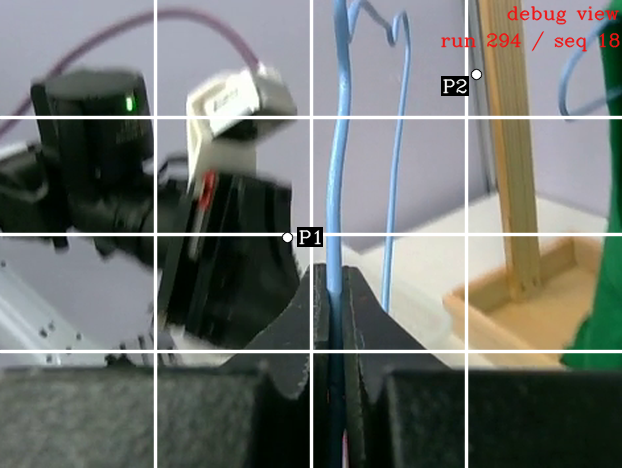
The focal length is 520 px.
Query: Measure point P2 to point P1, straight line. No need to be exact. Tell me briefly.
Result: 78 centimeters
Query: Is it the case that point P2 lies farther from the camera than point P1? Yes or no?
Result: yes
